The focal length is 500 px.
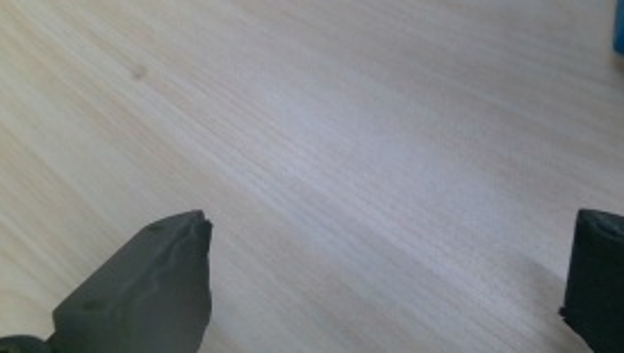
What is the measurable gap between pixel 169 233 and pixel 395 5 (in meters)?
0.11

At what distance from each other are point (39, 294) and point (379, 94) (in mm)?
115

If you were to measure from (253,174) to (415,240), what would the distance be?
5.1 cm

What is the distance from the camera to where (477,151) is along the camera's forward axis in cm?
13.0

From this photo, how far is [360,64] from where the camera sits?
0.15m

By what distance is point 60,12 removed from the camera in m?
0.20

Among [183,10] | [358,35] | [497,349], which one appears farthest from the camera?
[183,10]

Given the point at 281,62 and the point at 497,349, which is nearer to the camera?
the point at 497,349

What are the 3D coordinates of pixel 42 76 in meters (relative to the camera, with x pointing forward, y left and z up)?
(0.187, 0.097, 0.036)

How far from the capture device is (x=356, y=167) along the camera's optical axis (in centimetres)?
13.8

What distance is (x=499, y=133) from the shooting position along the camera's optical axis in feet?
0.43

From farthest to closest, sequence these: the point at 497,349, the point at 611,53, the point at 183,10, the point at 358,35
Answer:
the point at 183,10, the point at 358,35, the point at 611,53, the point at 497,349

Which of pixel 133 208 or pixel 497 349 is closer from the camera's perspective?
pixel 497 349

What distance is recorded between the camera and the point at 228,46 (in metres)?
0.17

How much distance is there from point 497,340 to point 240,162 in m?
0.09

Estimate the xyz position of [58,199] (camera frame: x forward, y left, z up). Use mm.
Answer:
(160, 79, -7)

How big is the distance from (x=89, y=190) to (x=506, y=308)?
0.415 feet

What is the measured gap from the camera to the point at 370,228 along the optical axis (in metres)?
0.13

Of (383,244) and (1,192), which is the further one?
(1,192)

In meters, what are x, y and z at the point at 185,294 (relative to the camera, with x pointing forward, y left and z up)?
(0.087, 0.022, -0.021)

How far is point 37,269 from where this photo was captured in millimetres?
151

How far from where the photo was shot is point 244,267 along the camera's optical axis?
0.438ft
